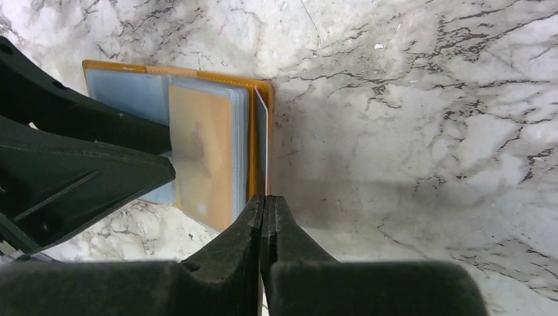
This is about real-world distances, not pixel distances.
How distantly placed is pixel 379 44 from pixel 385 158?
0.164 feet

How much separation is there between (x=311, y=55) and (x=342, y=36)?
0.69 inches

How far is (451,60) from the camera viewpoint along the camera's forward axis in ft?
0.417

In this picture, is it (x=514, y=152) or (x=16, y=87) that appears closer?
(x=514, y=152)

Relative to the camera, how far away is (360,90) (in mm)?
152

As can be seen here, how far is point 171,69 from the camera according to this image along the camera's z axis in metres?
0.218

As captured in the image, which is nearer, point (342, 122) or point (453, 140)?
point (453, 140)

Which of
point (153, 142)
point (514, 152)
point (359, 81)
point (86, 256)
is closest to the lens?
point (514, 152)

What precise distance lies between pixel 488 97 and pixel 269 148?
0.338ft

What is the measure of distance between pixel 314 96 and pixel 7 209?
16.2 cm

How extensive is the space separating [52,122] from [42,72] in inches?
1.19

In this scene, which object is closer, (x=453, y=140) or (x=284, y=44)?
(x=453, y=140)

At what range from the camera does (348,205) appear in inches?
6.74

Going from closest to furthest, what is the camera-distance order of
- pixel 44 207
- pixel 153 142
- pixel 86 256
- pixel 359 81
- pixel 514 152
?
pixel 514 152 < pixel 359 81 < pixel 44 207 < pixel 153 142 < pixel 86 256

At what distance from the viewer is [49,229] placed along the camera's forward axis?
18.3 cm

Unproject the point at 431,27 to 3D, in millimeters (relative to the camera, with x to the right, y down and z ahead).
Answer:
(58, -50, 128)

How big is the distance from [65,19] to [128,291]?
0.331 metres

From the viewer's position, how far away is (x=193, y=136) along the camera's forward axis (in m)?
0.205

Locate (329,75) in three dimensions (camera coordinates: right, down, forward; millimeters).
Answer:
(24, -39, 158)

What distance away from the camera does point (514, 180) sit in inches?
4.93

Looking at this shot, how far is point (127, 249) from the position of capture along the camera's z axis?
0.335 m

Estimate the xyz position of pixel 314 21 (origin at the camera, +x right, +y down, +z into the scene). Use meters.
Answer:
(0.016, -0.063, 0.156)

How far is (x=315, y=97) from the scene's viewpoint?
0.544ft
